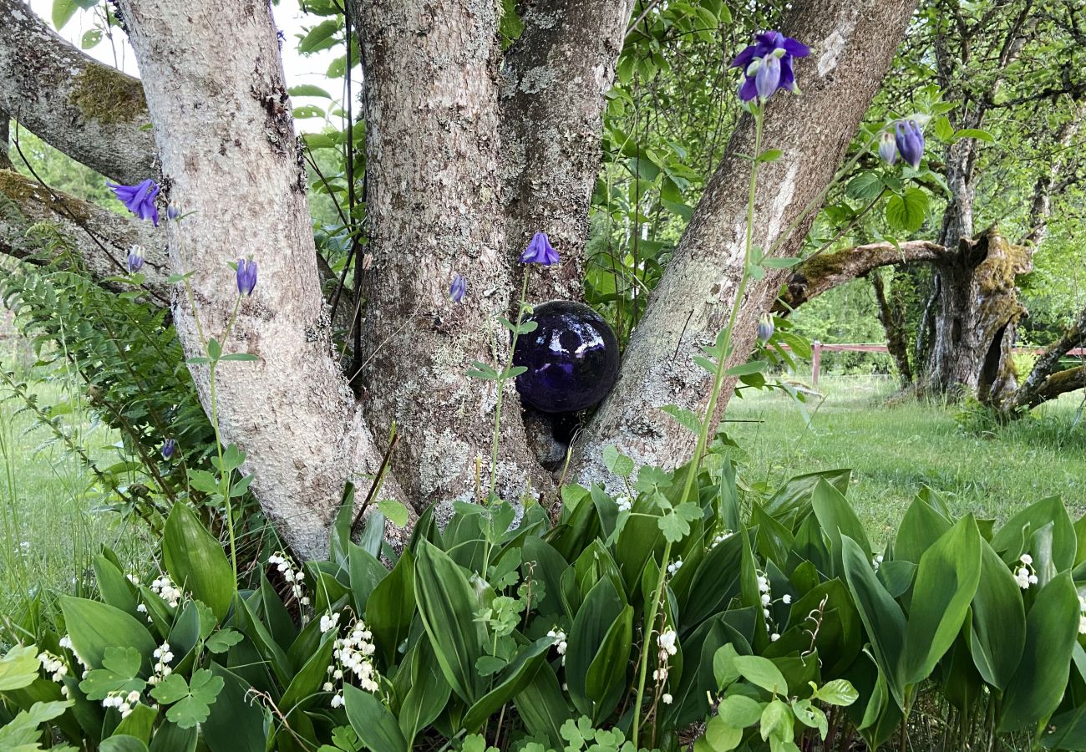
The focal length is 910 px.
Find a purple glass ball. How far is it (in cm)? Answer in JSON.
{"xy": [565, 358], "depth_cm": 139.4}
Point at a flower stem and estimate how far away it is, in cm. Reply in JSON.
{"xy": [734, 306], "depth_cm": 89.3}
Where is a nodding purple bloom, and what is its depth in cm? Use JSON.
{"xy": [769, 65], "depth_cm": 86.6}
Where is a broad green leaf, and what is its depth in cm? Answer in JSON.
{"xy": [876, 614], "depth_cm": 95.8}
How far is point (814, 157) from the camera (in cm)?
144.6
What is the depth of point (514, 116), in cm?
156.1
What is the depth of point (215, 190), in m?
1.105
